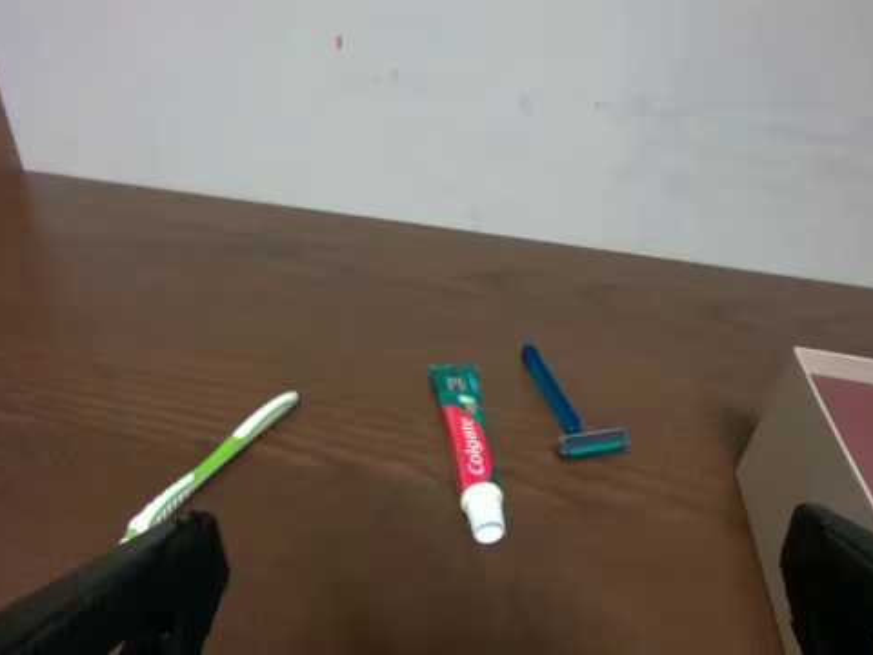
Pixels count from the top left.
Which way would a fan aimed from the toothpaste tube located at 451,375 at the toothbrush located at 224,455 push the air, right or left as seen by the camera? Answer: Left
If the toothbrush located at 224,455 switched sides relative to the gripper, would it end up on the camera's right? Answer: Yes
